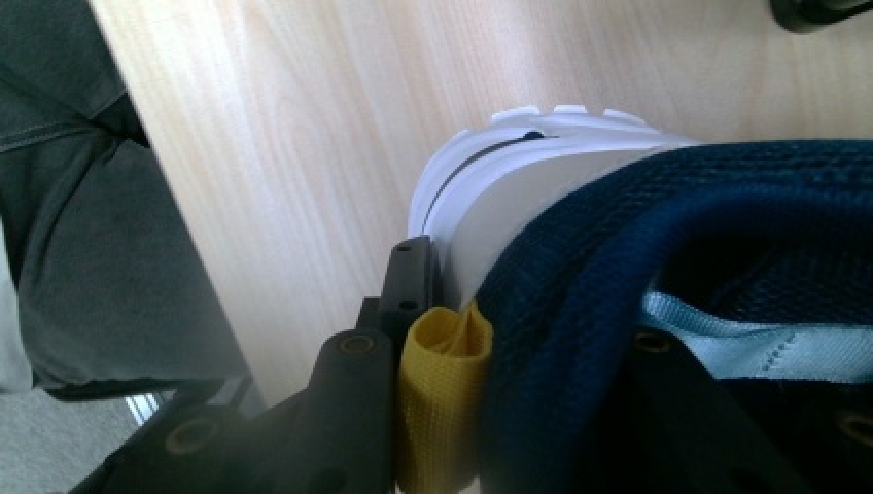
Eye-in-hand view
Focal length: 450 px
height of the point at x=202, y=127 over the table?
0 mm

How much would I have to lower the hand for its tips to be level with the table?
89 mm

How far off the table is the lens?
196 mm

